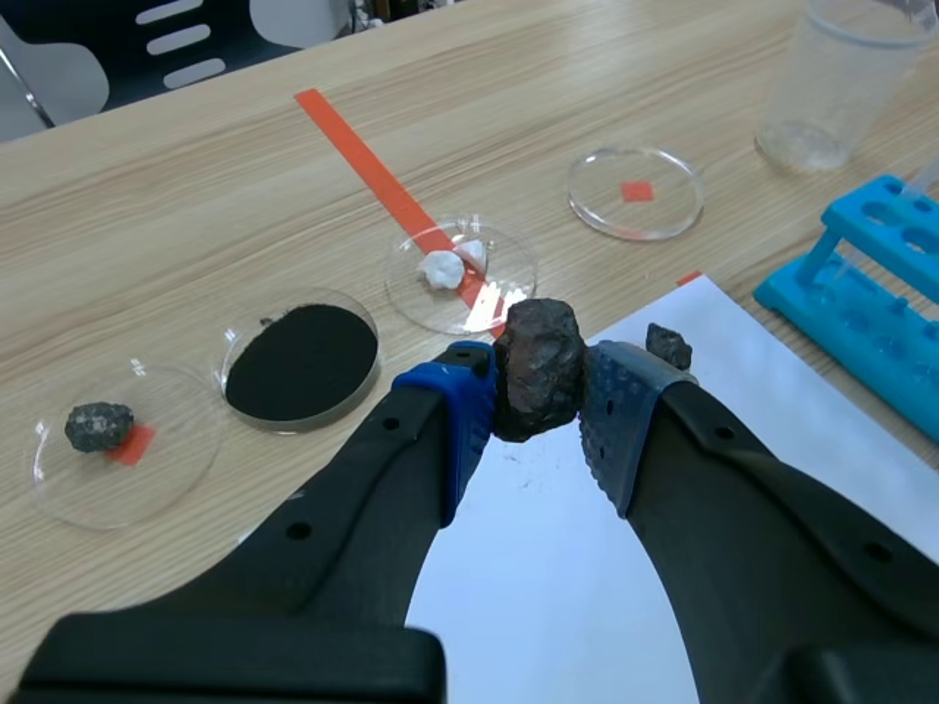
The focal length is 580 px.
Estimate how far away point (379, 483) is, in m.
0.087
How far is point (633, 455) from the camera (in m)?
0.118
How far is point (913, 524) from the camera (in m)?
0.255
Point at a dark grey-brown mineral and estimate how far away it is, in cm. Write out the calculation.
Position in the image: (96, 426)
Opposite edges: (99, 402), (99, 451)
Apparent size = 451 - 402 = 49 px
Actual size ≈ 2.2 cm
Distance from the camera = focal length · actual size / apparent size = 580 · 2.2 / 49 = 26.0 cm
